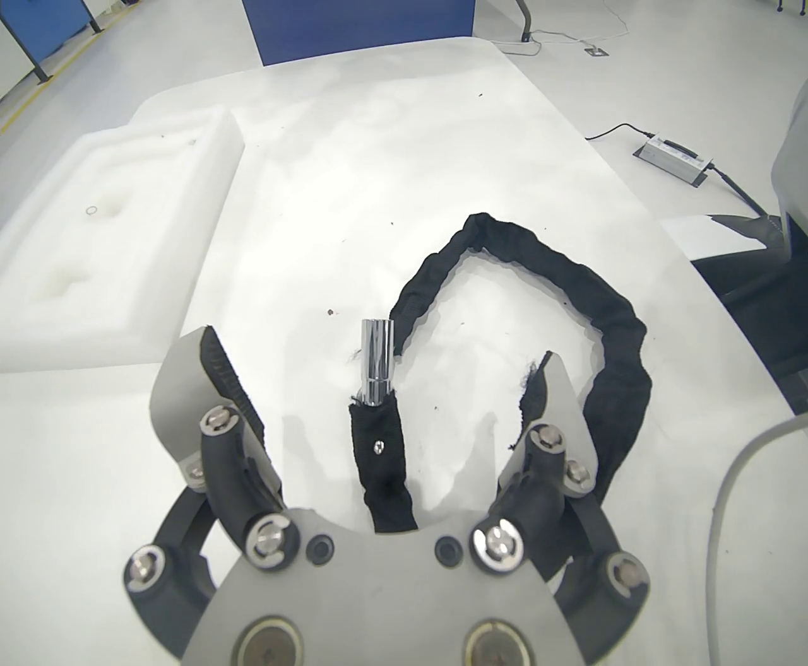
Do you know how wide the chrome cylinder seen at 377,332 is? I need it in millimetres. Leave out the unit. -> 17
I'm trying to figure out if the white foam tray seen at 102,255 or the chrome cylinder seen at 377,332 is closer to the camera. Which? -> chrome cylinder
how long the chrome cylinder seen at 377,332 in real life
I need it in millimetres. Leave out the unit. -> 48
